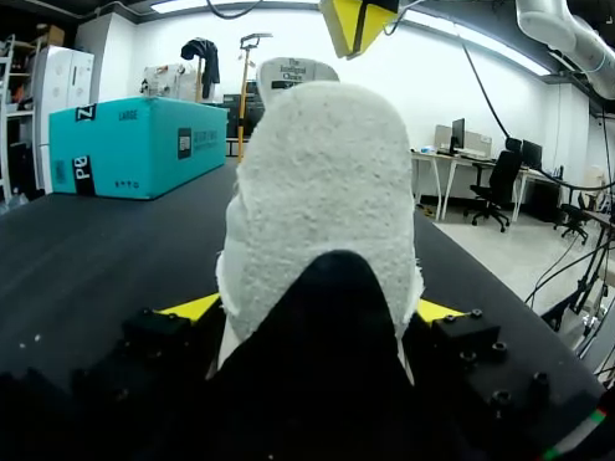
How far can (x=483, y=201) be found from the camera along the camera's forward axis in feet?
9.96

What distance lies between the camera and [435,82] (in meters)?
2.73

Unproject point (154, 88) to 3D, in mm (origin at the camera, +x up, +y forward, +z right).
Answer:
(1828, 2664, -2052)

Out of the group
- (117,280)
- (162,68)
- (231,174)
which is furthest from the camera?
(162,68)

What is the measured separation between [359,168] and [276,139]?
2.5cm

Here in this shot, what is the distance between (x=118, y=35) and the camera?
6.527 feet

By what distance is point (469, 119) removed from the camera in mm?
2902

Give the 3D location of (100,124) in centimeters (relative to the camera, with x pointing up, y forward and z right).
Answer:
(15.8, 29.3, -33.3)

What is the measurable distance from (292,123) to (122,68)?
3.99 meters

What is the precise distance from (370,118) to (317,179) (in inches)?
0.95

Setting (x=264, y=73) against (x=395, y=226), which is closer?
(x=395, y=226)

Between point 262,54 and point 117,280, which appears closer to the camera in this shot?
point 117,280

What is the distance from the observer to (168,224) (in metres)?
0.27

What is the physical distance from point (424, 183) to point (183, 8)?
3862 mm

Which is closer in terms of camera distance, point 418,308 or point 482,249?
point 418,308

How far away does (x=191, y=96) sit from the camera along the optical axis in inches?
101.89

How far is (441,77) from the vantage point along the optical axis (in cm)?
269.5

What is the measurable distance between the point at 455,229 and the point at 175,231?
9.366 ft

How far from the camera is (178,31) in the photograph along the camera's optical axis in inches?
94.41

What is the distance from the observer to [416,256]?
0.789ft

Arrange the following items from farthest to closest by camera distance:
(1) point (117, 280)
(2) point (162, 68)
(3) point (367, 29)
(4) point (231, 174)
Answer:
(2) point (162, 68), (4) point (231, 174), (1) point (117, 280), (3) point (367, 29)

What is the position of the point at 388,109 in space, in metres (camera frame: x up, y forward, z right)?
(0.036, 0.070, 0.025)

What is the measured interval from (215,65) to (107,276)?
105.64 inches
